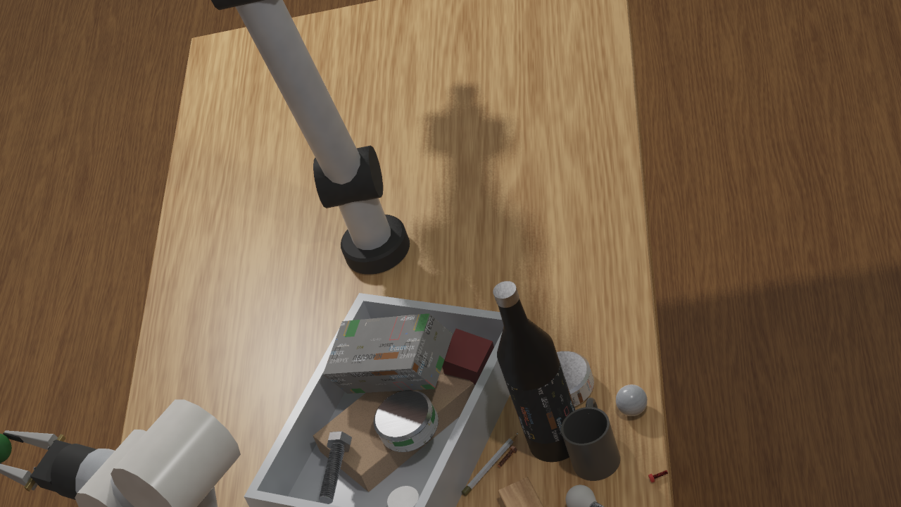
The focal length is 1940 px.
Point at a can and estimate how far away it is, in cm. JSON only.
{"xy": [405, 420], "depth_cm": 263.2}
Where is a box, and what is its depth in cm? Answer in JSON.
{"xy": [388, 354], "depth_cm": 265.1}
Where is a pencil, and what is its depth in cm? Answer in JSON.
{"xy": [488, 465], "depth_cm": 263.1}
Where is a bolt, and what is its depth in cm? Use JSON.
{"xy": [508, 455], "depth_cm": 263.7}
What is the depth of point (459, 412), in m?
2.71
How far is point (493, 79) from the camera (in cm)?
323.2
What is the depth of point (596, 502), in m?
2.52
